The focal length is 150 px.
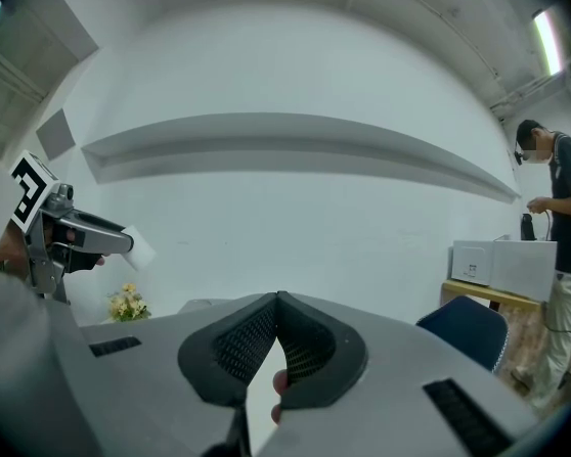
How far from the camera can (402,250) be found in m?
0.664

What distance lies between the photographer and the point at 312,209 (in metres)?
0.602

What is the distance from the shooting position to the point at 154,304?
50.1 cm

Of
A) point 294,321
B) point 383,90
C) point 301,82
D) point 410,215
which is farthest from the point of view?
point 410,215

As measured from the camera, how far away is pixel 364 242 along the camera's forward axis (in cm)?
63.3

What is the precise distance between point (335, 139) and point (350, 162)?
0.397 ft

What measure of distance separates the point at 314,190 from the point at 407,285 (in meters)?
0.688

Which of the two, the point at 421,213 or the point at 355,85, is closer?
the point at 355,85

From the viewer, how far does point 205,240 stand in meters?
0.544

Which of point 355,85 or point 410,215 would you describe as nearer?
point 355,85

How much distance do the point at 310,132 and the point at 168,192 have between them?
2.063 ft

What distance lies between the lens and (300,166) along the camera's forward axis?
0.597 metres

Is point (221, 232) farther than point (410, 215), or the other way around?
point (410, 215)

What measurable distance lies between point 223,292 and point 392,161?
99.0cm

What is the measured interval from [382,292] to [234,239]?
27.62 inches

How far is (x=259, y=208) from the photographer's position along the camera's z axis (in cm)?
57.3

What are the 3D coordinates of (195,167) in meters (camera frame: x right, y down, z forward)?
(-0.362, -0.246, 0.539)

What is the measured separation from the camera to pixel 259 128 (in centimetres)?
50.9

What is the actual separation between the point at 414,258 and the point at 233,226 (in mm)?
891

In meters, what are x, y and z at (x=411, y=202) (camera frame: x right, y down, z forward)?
(0.659, -0.122, 0.678)

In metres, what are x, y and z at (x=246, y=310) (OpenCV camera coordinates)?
(-0.023, 0.050, 0.087)

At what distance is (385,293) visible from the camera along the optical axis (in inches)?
25.54

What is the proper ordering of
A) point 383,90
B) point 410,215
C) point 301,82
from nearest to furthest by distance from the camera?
point 301,82 < point 383,90 < point 410,215
